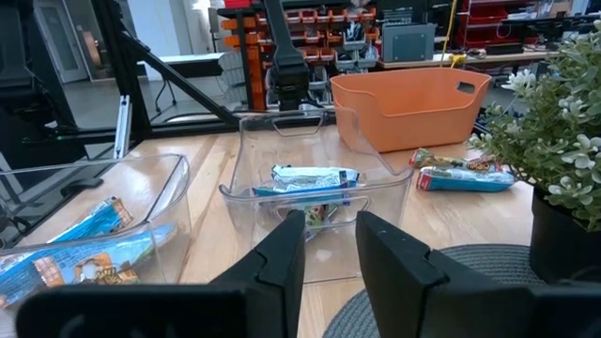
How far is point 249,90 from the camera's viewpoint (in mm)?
2512

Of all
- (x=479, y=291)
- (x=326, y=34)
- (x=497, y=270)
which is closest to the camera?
(x=479, y=291)

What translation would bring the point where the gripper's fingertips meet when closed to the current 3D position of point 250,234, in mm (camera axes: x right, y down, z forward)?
(-54, 35, 149)

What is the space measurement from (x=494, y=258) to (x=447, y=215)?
8.1 cm

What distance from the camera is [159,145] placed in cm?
68.4

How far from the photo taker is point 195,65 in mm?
3387

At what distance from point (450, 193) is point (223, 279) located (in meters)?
0.425

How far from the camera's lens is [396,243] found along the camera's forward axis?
79 millimetres

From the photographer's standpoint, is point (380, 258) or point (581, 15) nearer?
point (380, 258)

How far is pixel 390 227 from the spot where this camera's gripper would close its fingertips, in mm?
24

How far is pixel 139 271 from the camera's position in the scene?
9.95 inches

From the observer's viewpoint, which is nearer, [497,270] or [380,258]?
[380,258]

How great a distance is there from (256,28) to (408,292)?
2.412m

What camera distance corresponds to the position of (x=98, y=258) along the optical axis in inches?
9.01

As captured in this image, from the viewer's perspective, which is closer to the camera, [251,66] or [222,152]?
[222,152]

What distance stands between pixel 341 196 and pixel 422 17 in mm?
3892

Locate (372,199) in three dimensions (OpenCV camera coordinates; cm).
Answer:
(5.6, 2.3, 24.4)

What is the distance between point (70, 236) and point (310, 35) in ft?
6.561

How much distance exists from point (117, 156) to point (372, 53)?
1.837 meters

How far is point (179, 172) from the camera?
306 mm

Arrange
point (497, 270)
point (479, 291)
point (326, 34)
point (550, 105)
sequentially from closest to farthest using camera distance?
point (479, 291)
point (550, 105)
point (497, 270)
point (326, 34)

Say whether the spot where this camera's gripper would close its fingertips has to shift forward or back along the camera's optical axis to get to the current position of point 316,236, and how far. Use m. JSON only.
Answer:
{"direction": "forward", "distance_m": 0.156}

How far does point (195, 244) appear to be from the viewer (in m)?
0.362

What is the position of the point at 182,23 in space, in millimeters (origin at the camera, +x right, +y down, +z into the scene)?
(-1698, -2096, 4330)

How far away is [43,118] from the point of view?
68.5 centimetres

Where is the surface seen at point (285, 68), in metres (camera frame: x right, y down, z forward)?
(-0.035, -0.225, 0.675)

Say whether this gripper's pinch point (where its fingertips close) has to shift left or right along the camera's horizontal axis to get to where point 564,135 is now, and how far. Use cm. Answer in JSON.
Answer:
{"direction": "right", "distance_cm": 17.2}
